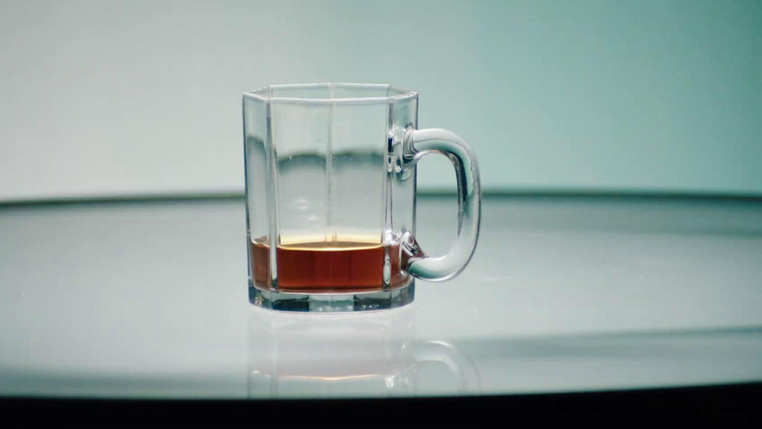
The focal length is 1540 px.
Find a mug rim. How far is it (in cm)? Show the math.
Location: (383, 100)
Endpoints: (244, 94), (418, 94)
Apparent span = 418 - 244 = 174 px
True span ≈ 8.6 cm
Depth = focal length * true span / apparent span = 1540 * 8.6 / 174 = 76.1 cm
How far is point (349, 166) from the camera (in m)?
0.740
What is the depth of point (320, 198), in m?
0.741
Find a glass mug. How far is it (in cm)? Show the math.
Location: (344, 198)
Endpoints: (315, 85), (373, 309)
Apparent span = sqrt((373 - 315)^2 + (309 - 85)^2) = 231 px
True span ≈ 11.0 cm
Depth = focal length * true span / apparent span = 1540 * 11.0 / 231 = 73.3 cm
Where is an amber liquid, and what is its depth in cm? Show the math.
Location: (326, 267)
Endpoints: (251, 265), (408, 275)
Apparent span = sqrt((408 - 251)^2 + (275 - 265)^2) = 157 px
True span ≈ 7.4 cm
Depth = focal length * true span / apparent span = 1540 * 7.4 / 157 = 72.6 cm
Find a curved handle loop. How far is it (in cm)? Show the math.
Location: (465, 200)
Endpoints: (445, 130), (445, 280)
Apparent span = 280 - 130 = 150 px
True span ≈ 7.2 cm
Depth = focal length * true span / apparent span = 1540 * 7.2 / 150 = 73.9 cm
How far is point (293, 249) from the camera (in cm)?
72.6
